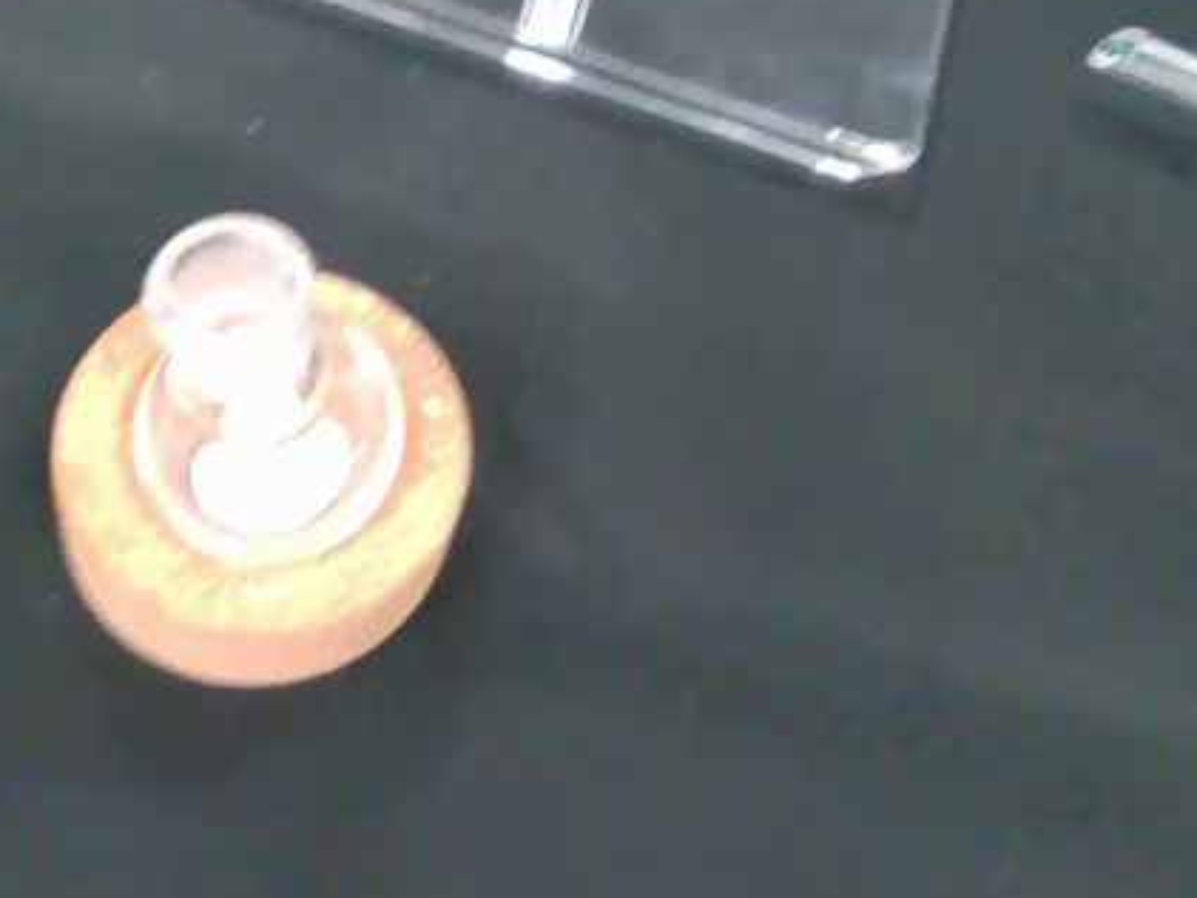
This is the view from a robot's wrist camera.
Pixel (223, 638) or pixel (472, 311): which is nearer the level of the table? pixel (472, 311)
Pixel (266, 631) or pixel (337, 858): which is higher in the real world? pixel (266, 631)
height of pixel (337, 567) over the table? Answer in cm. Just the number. 3.9
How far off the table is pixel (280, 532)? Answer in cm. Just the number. 4.3
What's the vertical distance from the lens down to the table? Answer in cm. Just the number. 34.1
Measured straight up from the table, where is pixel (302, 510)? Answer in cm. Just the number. 4.4
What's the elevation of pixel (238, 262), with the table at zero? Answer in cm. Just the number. 9.2
